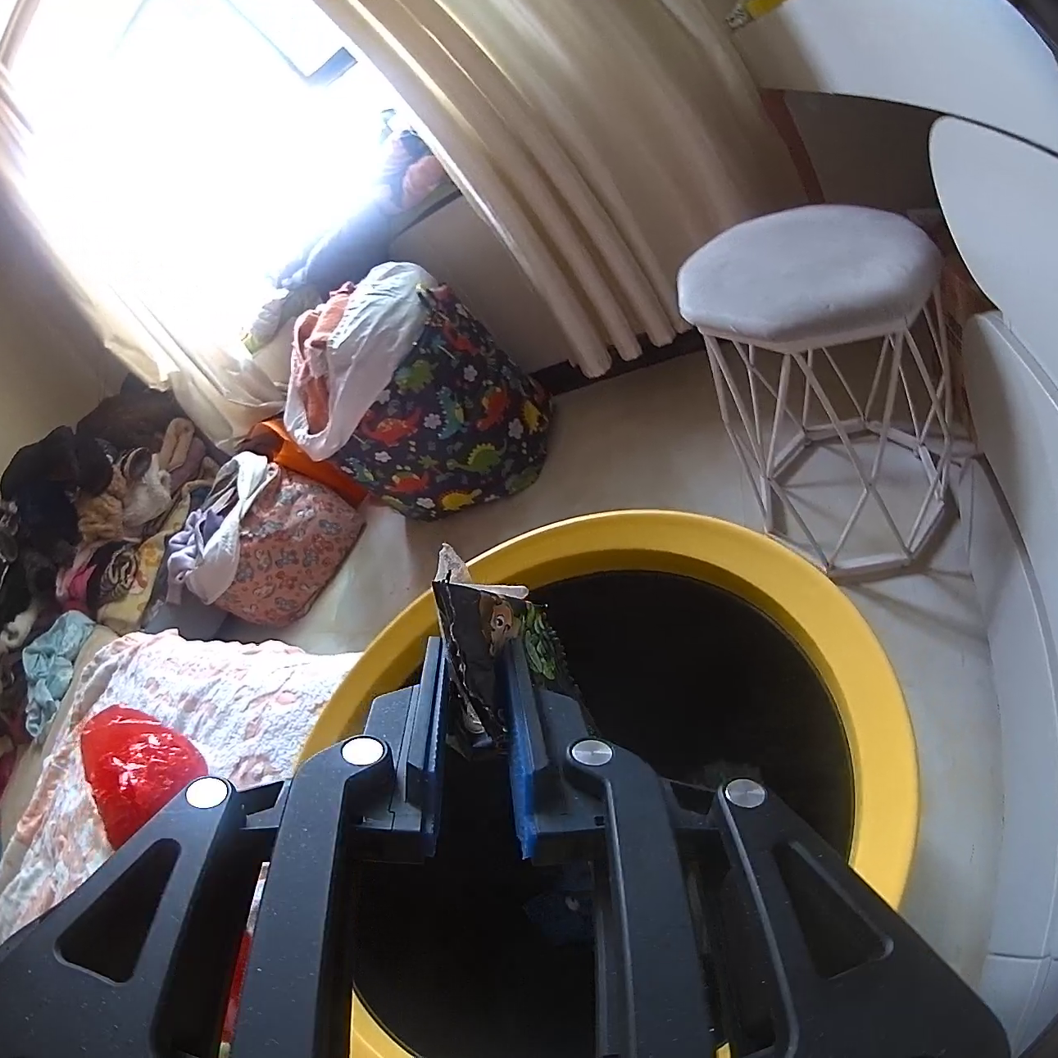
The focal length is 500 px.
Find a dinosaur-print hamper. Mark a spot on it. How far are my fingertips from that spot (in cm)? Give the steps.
Where the fingertips would meet: at (477, 669), depth ~ 12.9 cm
Dinosaur-print hamper: at (455, 434), depth ~ 110.0 cm
Forward = object depth - fingertip depth = 110.0 - 12.9 = 97.1 cm
Right of the fingertips ~ -4.1 cm
Down from the fingertips ~ -24.8 cm
Total distance = sqrt(forward**2 + right**2 + down**2) = sqrt(97.1**2 + (-4.1)**2 + (-24.8)**2) = 100.3 cm
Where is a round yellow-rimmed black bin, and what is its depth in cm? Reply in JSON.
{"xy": [619, 549], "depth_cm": 21.6}
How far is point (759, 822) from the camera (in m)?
0.058
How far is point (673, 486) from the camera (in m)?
0.941
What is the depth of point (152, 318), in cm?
136.3
